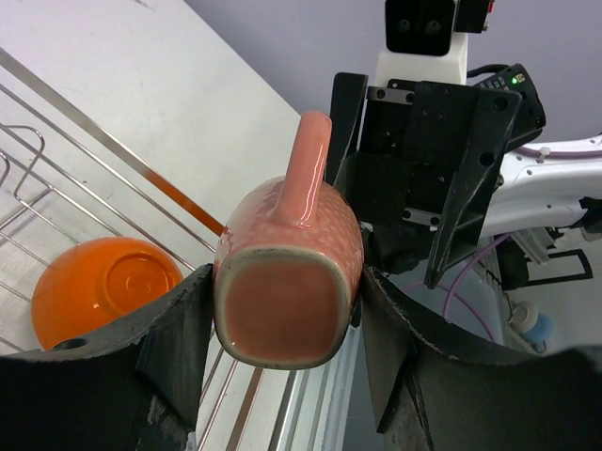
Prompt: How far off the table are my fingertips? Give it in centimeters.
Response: 24.0

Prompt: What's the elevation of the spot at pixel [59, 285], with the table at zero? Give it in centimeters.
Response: 5.1

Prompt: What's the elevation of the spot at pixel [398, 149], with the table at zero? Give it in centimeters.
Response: 26.3

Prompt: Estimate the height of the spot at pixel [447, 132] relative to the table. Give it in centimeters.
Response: 29.4

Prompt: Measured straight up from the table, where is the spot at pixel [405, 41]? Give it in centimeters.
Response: 29.8

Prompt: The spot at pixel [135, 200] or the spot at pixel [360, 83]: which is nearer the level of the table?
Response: spot at pixel [135, 200]

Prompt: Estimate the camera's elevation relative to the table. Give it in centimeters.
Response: 34.7

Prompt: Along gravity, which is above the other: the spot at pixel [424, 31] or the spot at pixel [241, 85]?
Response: spot at pixel [424, 31]

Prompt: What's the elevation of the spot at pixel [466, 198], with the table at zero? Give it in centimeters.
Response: 29.0

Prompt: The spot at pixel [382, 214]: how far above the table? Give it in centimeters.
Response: 23.6

